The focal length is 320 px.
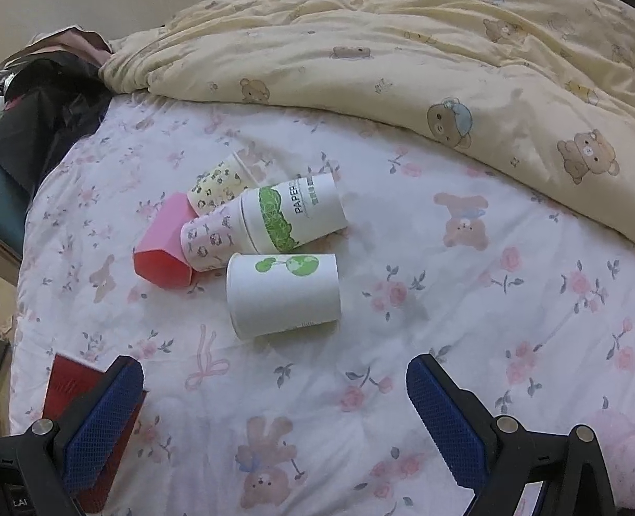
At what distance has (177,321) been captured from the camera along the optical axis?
0.984 ft

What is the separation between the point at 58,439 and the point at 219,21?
0.809m

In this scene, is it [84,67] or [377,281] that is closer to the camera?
[377,281]

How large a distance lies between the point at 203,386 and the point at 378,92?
351 mm

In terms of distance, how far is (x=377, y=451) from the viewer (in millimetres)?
199

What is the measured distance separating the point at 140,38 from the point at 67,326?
0.987 m

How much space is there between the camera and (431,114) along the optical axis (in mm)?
295

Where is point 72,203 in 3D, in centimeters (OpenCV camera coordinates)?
(-44.7, -10.7, 45.9)

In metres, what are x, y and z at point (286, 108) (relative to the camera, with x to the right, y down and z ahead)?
(-0.040, -0.217, 0.428)

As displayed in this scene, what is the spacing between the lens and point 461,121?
0.917 feet

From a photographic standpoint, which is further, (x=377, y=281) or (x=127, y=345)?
(x=127, y=345)

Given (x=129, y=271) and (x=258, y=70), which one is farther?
(x=258, y=70)

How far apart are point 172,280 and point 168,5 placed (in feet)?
4.725

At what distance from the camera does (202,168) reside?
425 mm

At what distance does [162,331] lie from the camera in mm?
297

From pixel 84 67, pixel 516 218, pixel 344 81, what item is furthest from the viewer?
pixel 84 67

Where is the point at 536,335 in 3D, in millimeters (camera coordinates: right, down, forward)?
(176, 58, 205)

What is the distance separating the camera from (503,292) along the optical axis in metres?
0.232

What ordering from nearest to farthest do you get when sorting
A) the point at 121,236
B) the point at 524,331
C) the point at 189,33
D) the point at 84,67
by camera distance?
the point at 524,331, the point at 121,236, the point at 189,33, the point at 84,67

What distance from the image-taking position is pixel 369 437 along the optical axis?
8.18 inches

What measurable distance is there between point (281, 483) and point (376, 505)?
0.242 feet

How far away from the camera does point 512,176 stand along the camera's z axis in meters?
0.275

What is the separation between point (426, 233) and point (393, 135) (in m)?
0.139
